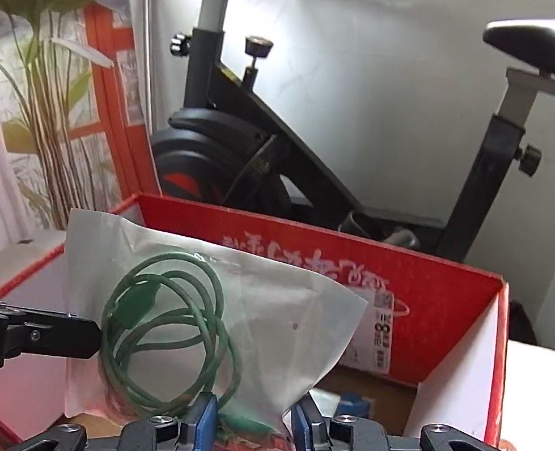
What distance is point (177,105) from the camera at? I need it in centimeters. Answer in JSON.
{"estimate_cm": 117.2}
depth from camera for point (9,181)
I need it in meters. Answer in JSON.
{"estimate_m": 0.542}
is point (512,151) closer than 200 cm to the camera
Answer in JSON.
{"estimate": true}
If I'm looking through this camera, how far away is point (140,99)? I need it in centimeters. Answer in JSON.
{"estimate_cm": 75.7}
